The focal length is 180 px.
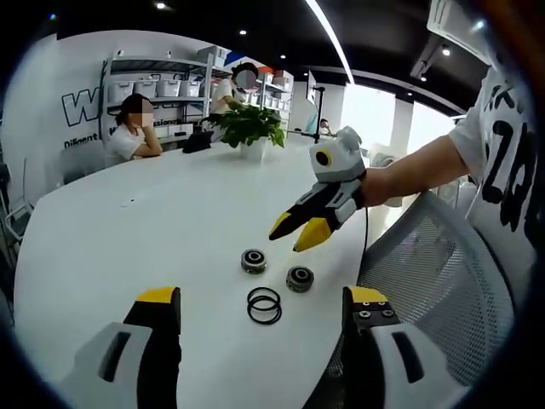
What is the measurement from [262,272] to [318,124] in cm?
208.2

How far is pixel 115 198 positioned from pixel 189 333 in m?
0.55

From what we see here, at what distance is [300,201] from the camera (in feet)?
0.92

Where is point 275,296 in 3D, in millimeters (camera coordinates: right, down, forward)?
(9, 130, 238)

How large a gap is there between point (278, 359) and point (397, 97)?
5561mm

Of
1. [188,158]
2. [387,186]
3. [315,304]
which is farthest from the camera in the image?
[188,158]

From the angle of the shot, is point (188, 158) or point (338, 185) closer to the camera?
point (338, 185)

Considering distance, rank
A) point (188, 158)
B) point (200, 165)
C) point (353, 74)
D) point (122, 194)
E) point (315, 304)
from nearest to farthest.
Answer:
point (315, 304) → point (122, 194) → point (200, 165) → point (188, 158) → point (353, 74)

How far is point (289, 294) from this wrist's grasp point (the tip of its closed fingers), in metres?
0.15

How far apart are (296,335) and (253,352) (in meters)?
0.06

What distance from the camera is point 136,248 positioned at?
0.928ft

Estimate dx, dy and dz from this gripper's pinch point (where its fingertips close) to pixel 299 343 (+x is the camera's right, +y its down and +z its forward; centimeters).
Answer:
(3.4, 11.0, 5.8)

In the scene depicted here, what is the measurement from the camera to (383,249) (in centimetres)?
30.2

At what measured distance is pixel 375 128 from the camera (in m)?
3.87

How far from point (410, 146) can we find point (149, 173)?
521.9cm

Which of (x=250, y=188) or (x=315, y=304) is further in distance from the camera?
(x=250, y=188)

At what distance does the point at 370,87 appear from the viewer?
3555 mm

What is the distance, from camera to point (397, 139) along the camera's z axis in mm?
3610

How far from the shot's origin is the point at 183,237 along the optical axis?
0.33 m

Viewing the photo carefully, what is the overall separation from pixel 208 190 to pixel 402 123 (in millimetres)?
5135

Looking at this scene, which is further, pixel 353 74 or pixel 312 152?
pixel 353 74

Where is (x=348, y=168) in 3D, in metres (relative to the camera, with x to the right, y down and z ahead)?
(0.111, -0.054, 0.231)

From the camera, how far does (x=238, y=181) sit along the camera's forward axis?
2.060ft

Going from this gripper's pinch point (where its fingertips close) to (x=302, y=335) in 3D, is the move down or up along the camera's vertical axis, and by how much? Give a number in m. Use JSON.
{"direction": "down", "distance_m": 0.104}

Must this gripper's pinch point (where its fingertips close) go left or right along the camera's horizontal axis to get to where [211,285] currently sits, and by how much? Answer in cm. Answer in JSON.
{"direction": "left", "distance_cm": 9.0}

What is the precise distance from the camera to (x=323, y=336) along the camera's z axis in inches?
7.17

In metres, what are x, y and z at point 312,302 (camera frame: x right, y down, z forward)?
(0.064, 0.139, 0.232)
